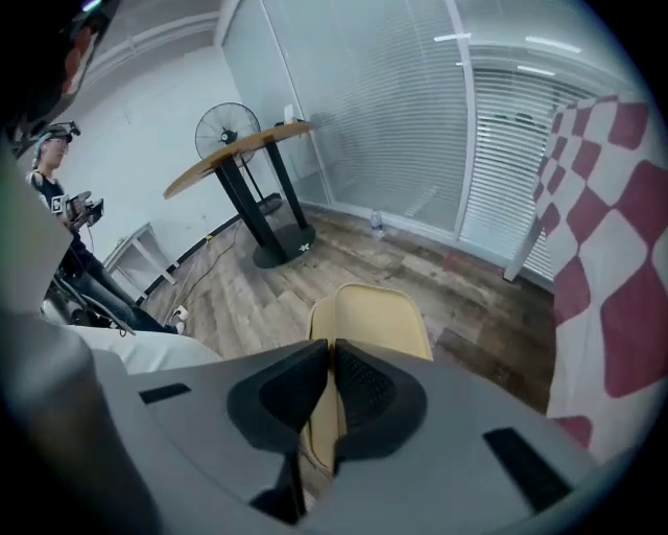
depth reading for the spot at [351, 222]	46.6 inches
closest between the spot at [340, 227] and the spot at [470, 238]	the spot at [470, 238]
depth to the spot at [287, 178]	40.0 inches
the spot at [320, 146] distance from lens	40.2 inches
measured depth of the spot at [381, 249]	35.4 inches
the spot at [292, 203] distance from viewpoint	44.5 inches
